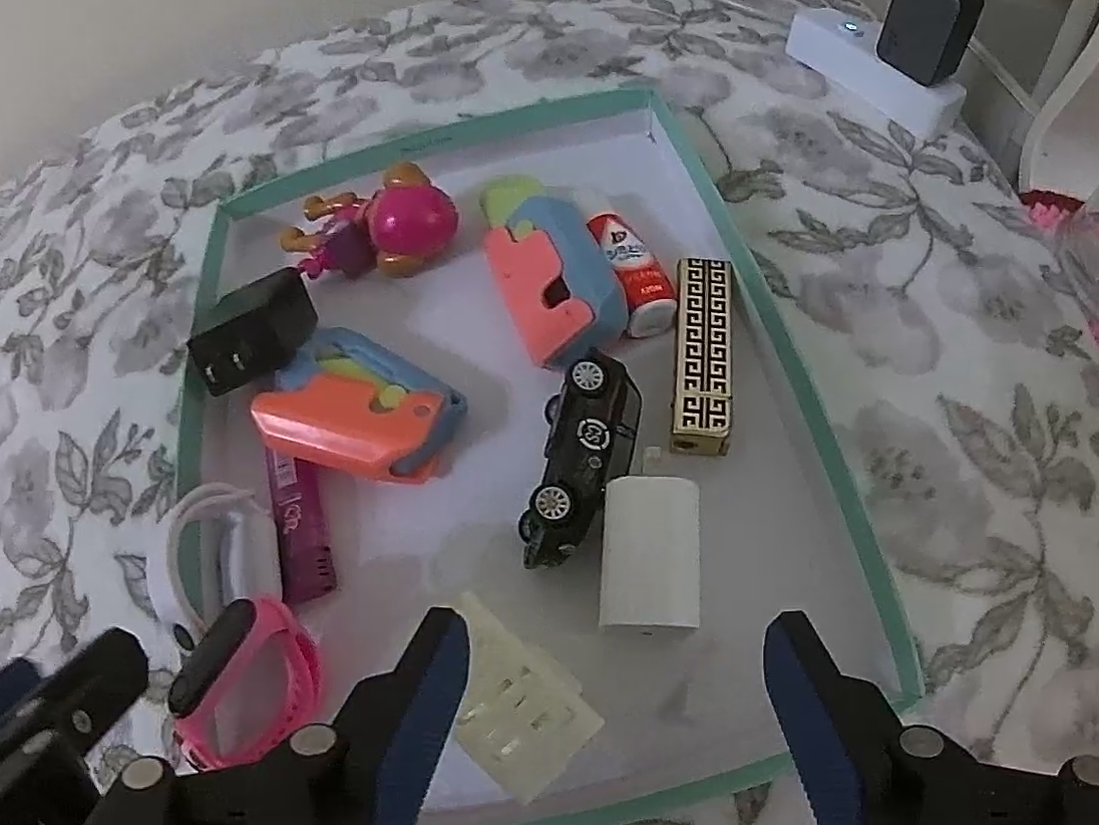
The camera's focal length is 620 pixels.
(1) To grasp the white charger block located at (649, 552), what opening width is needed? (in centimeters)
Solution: Approximately 2.6 cm.
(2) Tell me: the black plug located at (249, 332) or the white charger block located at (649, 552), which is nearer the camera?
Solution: The white charger block is in front.
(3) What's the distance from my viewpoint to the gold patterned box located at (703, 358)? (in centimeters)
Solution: Looks like 21.7 cm.
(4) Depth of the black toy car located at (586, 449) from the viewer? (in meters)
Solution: Around 0.188 m.
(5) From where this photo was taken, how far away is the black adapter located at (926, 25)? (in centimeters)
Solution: Roughly 24.5 cm.
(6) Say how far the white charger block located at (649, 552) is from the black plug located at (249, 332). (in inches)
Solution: The distance is about 6.4 in.
